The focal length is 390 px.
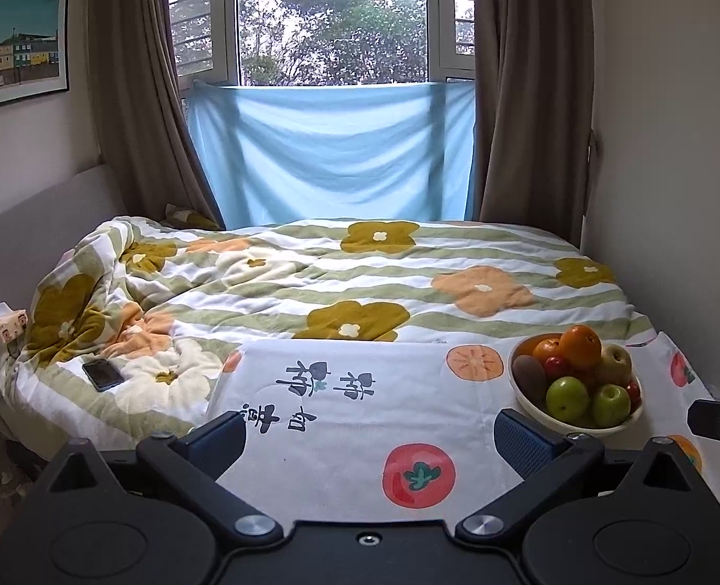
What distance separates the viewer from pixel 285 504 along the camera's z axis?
341 mm

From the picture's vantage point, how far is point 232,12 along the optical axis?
53.37 inches

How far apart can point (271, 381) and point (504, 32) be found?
5.018 feet

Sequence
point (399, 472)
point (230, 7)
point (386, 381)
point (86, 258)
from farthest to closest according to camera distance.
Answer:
point (230, 7), point (86, 258), point (386, 381), point (399, 472)

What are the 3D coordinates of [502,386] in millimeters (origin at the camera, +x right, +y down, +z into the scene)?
(190, 123, 481)

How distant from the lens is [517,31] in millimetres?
1193

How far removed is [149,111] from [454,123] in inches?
54.56

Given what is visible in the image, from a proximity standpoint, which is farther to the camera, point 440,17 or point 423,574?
point 440,17

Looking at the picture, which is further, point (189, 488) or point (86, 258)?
point (86, 258)

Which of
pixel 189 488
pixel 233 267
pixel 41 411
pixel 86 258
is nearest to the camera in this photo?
pixel 189 488

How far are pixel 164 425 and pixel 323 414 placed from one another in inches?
16.30

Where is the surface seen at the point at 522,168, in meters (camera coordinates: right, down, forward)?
(0.683, -0.538, 1.489)

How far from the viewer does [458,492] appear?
346 millimetres

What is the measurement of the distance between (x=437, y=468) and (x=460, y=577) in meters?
0.366

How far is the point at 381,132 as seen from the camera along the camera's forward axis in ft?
5.364

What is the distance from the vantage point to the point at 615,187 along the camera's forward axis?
1228 millimetres

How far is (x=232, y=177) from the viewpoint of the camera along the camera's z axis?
173.3 centimetres

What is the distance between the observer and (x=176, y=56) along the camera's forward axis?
143.0cm

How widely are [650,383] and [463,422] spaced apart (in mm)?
320

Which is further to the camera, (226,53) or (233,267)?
(226,53)

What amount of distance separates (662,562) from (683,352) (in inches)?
49.54

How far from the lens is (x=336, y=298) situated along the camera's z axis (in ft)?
3.506

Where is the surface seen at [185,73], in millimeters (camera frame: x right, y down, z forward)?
(-822, -1051, 1482)
